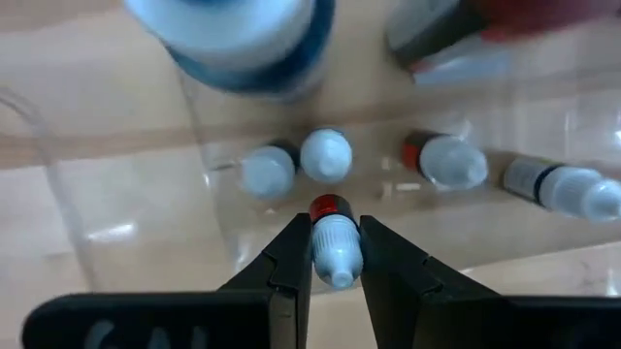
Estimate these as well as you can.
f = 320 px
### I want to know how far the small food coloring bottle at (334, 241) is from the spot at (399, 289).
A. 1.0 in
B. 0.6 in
A. 1.0 in

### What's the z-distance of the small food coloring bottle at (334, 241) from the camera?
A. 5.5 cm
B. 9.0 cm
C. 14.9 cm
B. 9.0 cm

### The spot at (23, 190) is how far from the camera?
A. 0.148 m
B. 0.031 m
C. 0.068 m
A. 0.148 m

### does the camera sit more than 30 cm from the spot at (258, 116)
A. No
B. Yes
A. No

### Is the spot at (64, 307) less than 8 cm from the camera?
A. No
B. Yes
B. Yes

